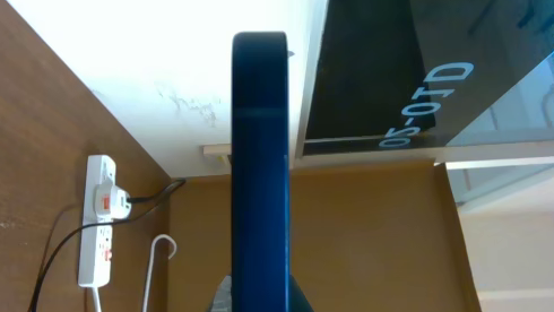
Question: Distance of point [401, 274] relative to point [373, 85] in centimeters? Reply in plain English.
Answer: Close to 50.5 cm.

Question: Can you measure point [109, 51] to point [548, 152] in centimeters? Reply in plain English.
Answer: My estimate is 119.6 cm.

Question: which one closer to camera, point [28, 192] or point [109, 51]? Reply in plain English.
Answer: That would be point [28, 192].

Question: Which is farther away in this picture, point [548, 152] or point [198, 23]? Reply in plain English.
Answer: Point [548, 152] lies farther out.

Question: Tell me how far it is between point [156, 40] and point [198, 23]. I need it in centimeters. Reply in plain English.
Answer: 6.9 cm

Question: Is it the case that point [373, 85] lies farther from the camera than point [156, 40]? True or false?
Answer: true

